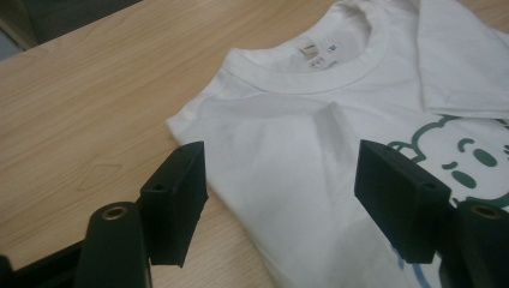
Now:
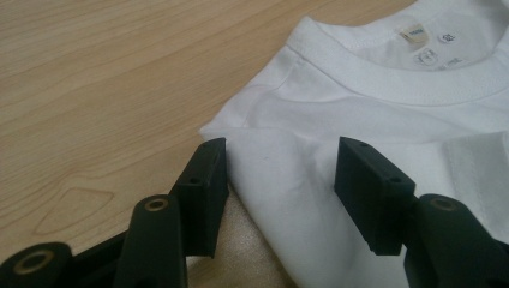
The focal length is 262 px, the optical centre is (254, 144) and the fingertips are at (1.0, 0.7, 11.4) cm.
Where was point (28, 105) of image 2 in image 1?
[67, 122]
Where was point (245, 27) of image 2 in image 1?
[197, 58]
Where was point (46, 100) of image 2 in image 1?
[77, 118]
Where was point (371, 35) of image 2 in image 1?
[280, 53]
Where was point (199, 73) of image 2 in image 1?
[170, 90]
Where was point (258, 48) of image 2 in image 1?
[207, 70]
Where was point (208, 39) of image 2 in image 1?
[175, 68]
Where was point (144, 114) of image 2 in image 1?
[137, 119]
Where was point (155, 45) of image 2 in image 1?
[142, 76]
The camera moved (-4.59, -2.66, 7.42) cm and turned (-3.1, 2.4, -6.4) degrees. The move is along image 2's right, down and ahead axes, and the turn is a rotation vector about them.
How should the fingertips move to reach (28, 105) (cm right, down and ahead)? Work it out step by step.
Match in image 1: (67, 122)
Lens distortion: small, but there's too little parallax to triangulate reliably
Depth by eye ≈ 12.7 cm
Right of the camera = (x - centre x) · depth / focal length = (28 - 254) · 12.7 / 262 = -11.0 cm
Down from the camera = (y - centre y) · depth / focal length = (105 - 144) · 12.7 / 262 = -1.9 cm
From the fingertips = (right, down, depth) - fingertips = (-11.0, -1.9, 12.7) - (1.0, 0.7, 11.4) = (-12.0, -2.6, 1.3) cm
Between the fingers? no
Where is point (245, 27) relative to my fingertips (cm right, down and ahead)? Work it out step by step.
Match in image 1: (197, 58)
Lens distortion: small
Corrected for the turn = (197, 58) rotated by (3.1, -2.4, 6.4) degrees = (195, 34)
Parallax in x = 195 - 245 = -50 px
Pixels from centre = 195 - 254 = -59 px
Depth = (focal length · move right - pixels from centre · move ahead) / parallax = (262 · (-4.59) - (-59) · 7.42) / (-50) = (-1202.58 - (-437.78)) / (-50) = -764.8 / (-50) = 15.3 cm
Right of the camera = (x - centre x) · depth / focal length = (245 - 254) · 15.3 / 262 = -0.5 cm
Down from the camera = (y - centre y) · depth / focal length = (27 - 144) · 15.3 / 262 = -6.8 cm
From the fingertips = (right, down, depth) - fingertips = (-0.5, -6.8, 15.3) - (1.0, 0.7, 11.4) = (-1.5, -7.5, 3.9) cm
Between the fingers? no
